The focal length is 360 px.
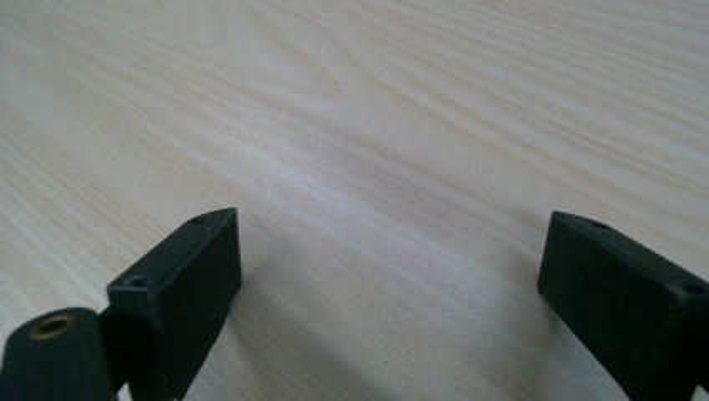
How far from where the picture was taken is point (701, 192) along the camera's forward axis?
115mm

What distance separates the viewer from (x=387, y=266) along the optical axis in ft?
0.34

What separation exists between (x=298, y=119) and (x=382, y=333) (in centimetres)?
7.8

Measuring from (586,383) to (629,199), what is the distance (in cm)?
6.0

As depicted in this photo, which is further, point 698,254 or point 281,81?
point 281,81

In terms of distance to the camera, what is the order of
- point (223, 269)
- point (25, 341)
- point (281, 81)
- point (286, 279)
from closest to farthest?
point (25, 341), point (223, 269), point (286, 279), point (281, 81)

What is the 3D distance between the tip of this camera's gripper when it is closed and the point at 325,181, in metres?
0.02

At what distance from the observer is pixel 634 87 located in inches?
5.42

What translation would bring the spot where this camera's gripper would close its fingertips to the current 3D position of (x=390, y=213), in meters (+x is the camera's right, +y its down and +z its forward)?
(0.002, -0.003, 0.000)

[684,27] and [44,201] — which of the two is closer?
[44,201]

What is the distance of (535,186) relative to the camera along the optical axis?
4.61 inches

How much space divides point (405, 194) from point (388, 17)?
0.292 feet

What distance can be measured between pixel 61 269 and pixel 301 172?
75mm

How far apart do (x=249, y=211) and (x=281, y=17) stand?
0.10 meters

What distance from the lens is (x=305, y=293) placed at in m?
0.10

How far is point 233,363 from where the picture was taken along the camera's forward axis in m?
0.09

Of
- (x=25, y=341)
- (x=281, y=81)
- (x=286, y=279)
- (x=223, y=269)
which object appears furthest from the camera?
(x=281, y=81)

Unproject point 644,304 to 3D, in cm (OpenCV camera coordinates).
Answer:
(4.7, 1.7, 5.8)

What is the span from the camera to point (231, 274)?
0.08 m

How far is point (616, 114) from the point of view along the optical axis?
13.1 centimetres

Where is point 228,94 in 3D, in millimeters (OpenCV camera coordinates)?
(-47, -40, 136)

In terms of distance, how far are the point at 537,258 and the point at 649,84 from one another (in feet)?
0.30

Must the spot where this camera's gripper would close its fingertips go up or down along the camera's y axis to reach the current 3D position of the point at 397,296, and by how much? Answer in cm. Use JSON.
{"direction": "down", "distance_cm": 2.0}

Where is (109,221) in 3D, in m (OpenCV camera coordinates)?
(-0.076, 0.007, 0.112)

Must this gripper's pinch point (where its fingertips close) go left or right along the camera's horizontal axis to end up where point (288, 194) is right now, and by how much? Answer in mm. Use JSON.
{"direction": "left", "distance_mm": 30}

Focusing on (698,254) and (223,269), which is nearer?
(223,269)

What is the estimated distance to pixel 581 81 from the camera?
139 mm
